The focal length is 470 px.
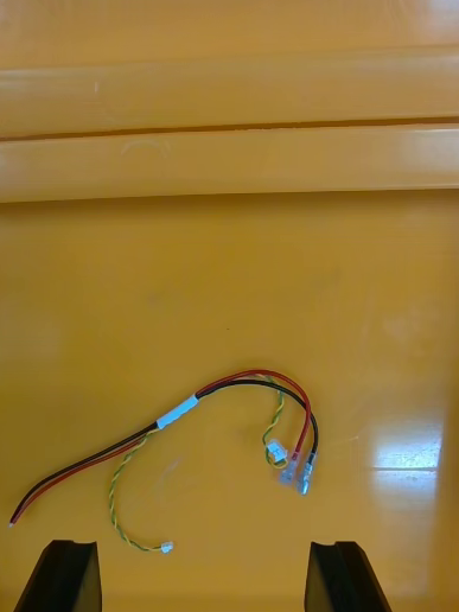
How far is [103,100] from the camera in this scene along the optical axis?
0.111 metres

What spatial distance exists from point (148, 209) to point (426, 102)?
0.106 m

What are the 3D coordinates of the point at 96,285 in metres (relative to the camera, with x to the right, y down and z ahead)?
(-0.056, -0.009, 0.194)

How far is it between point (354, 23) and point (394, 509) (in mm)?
216

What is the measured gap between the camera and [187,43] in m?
0.164

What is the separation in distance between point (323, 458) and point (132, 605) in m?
0.149

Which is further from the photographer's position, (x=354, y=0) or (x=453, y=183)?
(x=354, y=0)

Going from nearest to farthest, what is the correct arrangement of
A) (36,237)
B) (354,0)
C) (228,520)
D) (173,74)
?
(173,74)
(354,0)
(36,237)
(228,520)

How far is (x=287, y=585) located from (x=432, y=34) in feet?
0.876

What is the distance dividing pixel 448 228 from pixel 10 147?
0.158 metres

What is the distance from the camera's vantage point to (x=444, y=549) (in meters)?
0.247

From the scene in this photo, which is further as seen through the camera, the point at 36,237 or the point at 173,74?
the point at 36,237

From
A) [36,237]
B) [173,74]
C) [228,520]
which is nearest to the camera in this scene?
[173,74]

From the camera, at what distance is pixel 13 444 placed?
222 millimetres

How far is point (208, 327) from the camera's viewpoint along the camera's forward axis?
201mm

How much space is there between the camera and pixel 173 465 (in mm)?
227

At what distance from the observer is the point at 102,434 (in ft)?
0.723

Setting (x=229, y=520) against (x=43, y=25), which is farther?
(x=229, y=520)

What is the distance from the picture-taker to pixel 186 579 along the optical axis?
25.5cm

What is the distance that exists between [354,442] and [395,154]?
0.148 meters

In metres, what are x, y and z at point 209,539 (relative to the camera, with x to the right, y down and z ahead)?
(-0.011, 0.125, 0.244)

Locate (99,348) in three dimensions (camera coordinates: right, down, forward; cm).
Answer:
(-5.8, 1.9, 20.4)

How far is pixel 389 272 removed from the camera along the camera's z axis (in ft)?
0.635
